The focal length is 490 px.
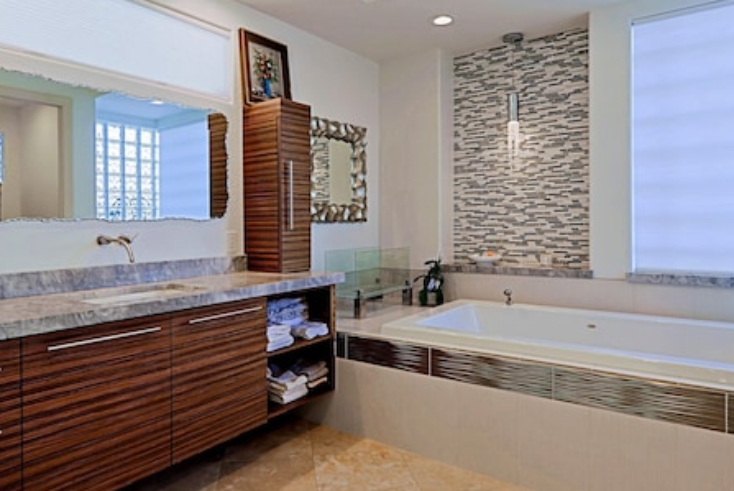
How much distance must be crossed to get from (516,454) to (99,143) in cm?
250

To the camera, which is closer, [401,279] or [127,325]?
[127,325]

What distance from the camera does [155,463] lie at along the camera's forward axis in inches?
76.6

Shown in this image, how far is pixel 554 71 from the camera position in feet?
11.7

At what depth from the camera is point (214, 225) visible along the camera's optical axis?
2.87m

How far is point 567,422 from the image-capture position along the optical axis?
2.25 metres

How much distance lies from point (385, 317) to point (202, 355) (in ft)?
4.76

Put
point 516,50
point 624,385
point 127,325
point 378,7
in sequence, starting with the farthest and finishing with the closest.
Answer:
point 516,50
point 378,7
point 624,385
point 127,325

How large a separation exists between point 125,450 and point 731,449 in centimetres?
227

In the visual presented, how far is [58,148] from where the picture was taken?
2183mm

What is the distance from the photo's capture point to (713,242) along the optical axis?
302 cm

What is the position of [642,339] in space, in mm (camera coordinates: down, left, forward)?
(544, -1628, 3013)

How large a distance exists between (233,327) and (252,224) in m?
0.91

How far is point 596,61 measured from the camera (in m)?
3.24

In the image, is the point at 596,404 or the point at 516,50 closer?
the point at 596,404

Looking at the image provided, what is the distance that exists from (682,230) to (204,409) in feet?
9.60

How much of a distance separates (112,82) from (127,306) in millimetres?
1248

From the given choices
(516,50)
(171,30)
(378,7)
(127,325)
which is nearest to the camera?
(127,325)

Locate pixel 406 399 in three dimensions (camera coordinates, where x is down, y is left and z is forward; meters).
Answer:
(0.82, -0.21, 2.69)

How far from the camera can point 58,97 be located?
7.08 feet

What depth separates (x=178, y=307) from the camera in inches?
78.4

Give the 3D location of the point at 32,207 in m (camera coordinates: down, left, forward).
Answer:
(-0.17, 1.47, 2.07)

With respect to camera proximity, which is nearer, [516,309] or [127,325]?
[127,325]
